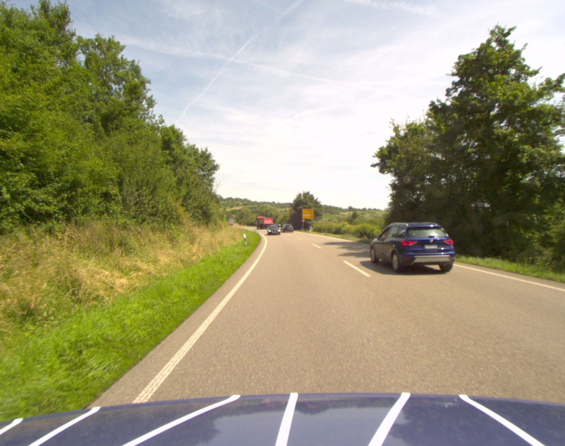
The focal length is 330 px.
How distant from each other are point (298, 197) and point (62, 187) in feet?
204

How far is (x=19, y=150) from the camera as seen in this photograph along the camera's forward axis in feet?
26.8

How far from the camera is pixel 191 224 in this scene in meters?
22.4

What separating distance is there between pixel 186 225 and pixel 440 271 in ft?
57.0

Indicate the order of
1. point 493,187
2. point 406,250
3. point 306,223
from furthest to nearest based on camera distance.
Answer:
point 306,223, point 493,187, point 406,250

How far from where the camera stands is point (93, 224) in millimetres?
11824

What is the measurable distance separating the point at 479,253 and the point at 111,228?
1182cm

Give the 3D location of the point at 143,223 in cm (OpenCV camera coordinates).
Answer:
(-653, 5, 1593)

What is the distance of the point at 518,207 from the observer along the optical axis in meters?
13.0

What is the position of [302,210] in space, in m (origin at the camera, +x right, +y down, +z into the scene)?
(4.63, -2.64, 72.06)

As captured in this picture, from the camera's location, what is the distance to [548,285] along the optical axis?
8103 mm

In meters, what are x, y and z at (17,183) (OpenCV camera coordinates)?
(-6.77, -0.99, 8.75)

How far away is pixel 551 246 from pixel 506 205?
3191 centimetres

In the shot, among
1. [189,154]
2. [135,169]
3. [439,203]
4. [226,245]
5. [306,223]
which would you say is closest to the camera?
[135,169]

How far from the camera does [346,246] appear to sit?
2305 centimetres

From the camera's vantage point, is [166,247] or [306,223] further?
[306,223]

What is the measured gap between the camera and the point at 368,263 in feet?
43.6

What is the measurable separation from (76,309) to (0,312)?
3.67 ft

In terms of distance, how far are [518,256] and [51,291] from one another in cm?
1604

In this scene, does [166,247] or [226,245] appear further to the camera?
[226,245]

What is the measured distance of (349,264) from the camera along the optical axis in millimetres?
13213

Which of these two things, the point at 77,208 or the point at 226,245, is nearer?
the point at 77,208

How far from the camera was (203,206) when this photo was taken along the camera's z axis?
29207 millimetres
